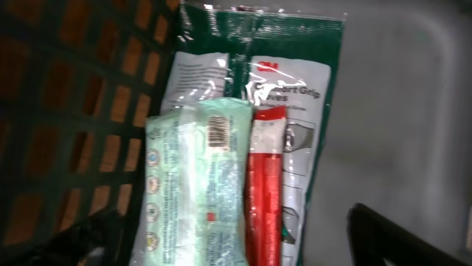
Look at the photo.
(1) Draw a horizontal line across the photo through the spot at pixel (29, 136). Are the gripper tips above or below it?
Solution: below
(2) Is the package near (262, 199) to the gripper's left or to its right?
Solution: right
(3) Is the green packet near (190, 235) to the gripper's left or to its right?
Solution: left
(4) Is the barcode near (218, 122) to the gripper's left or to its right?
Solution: left
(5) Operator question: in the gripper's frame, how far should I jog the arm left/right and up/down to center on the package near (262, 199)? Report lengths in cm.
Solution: 1.8 centimeters right, 3.9 centimeters down
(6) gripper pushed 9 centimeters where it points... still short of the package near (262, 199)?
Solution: no
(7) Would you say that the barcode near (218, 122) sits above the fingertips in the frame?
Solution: yes
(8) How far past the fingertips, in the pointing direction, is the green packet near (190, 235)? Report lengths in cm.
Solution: ~4.2 centimeters
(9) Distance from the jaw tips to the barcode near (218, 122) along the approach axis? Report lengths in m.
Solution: ~0.083 meters
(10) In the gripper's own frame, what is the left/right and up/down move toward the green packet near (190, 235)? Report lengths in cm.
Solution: 3.0 centimeters left, 5.9 centimeters down
